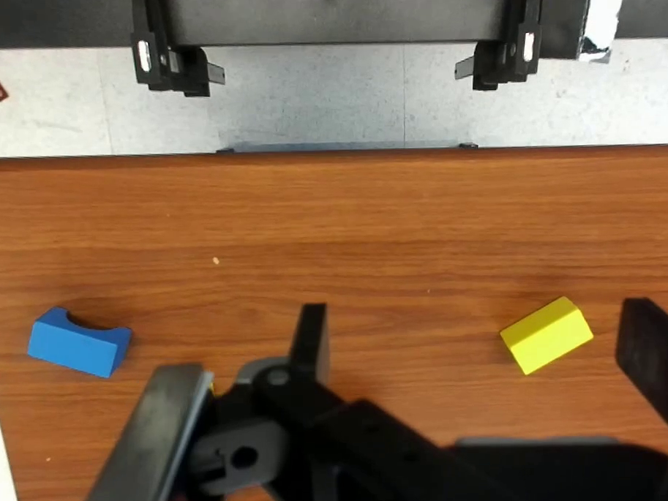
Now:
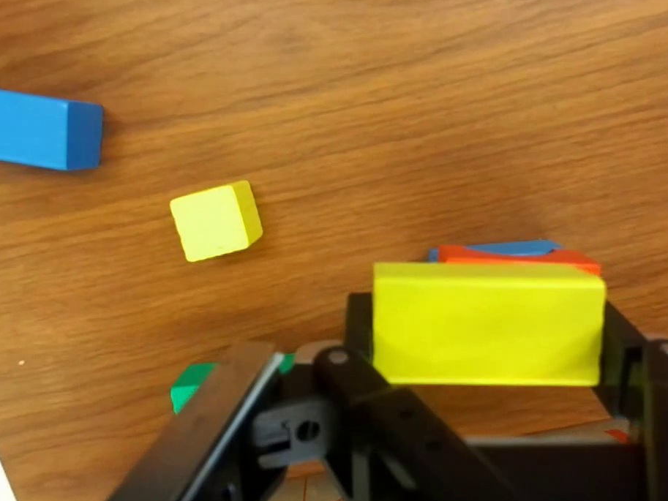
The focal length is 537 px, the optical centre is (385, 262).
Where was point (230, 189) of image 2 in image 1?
hidden
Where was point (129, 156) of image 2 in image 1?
[143, 358]
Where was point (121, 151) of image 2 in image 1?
[139, 354]
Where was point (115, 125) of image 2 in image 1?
[137, 340]
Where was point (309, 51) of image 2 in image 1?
[261, 322]
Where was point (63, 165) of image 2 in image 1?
[107, 376]
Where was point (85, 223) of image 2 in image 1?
[106, 389]
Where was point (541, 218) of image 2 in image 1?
hidden
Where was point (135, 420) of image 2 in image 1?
hidden
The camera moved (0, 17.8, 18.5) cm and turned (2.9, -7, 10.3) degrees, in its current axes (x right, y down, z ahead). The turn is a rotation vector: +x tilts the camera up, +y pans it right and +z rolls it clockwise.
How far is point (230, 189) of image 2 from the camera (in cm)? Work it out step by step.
Same point in image 1: hidden, so can't triangulate
Depth ≈ 22.9 cm
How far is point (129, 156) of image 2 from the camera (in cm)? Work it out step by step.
Same point in image 1: (143, 358)
Lens distortion: small
With the camera's turn undone = (143, 358) rotated by (-2.9, 7, -10.3) degrees = (238, 416)
Disparity in y = 416 - 156 = 260 px
Pixels from centre = 416 - 262 = 154 px
Depth = (focal length × move down - pixels from centre × move ahead) / disparity = (537 × 17.8 - 154 × 18.5) / 260 = (9558.6 - 2849) / 260 = 6709.6 / 260 = 25.8 cm
